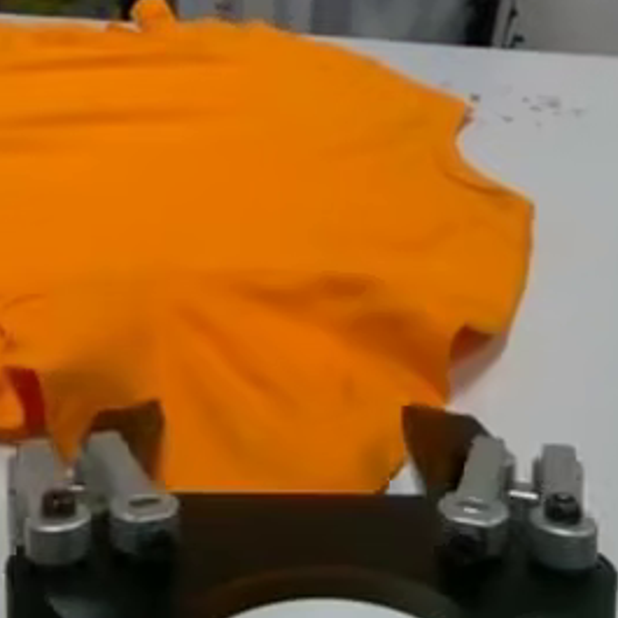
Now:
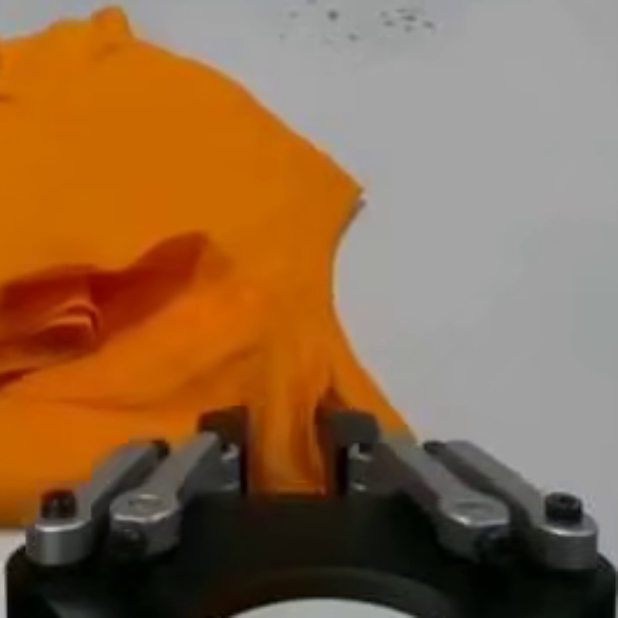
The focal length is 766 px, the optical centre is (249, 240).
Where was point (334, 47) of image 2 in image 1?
[491, 127]
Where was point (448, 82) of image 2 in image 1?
out of view
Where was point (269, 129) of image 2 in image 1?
[475, 200]
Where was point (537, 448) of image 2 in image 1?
out of view
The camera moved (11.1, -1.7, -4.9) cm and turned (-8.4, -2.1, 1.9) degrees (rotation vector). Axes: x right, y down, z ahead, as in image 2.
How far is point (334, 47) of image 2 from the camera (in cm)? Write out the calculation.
Same point in image 1: (491, 127)
Lens distortion: small
Corrected for the turn = (491, 127) rotated by (8.4, 2.1, -1.9) degrees = (525, -2)
Parallax in x = 525 − 334 = 191 px
Pixels from centre = 525 − 249 = 276 px
Depth = (focal length × move right − pixels from centre × move ahead) / parallax = (766 × 11.1 − 276 × (-4.9)) / 191 = (8502.6 − (-1352.4)) / 191 = 9855 / 191 = 51.6 cm
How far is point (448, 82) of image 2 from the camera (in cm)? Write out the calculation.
Same point in image 1: out of view, so can't triangulate
Estimated depth ≈ 47.5 cm
